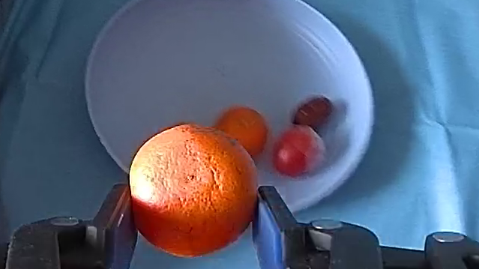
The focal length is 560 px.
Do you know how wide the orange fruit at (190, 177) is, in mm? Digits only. 32
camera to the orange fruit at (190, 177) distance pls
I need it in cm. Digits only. 13.9
